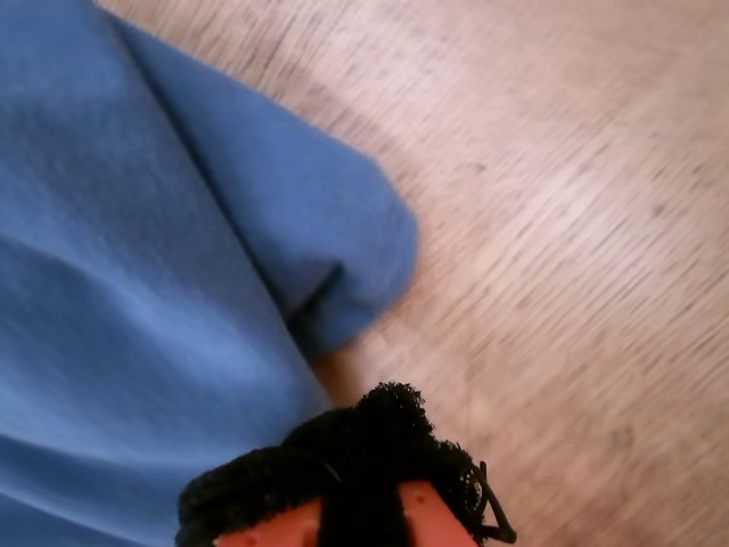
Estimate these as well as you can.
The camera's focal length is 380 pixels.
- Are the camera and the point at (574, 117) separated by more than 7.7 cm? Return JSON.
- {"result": true}
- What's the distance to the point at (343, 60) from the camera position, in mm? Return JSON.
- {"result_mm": 119}
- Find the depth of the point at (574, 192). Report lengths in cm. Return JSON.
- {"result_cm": 12}
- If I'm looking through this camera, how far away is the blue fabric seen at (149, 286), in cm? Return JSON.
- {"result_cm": 10}
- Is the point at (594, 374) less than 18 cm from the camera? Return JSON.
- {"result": true}
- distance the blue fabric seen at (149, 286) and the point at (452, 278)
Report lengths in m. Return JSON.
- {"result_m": 0.09}
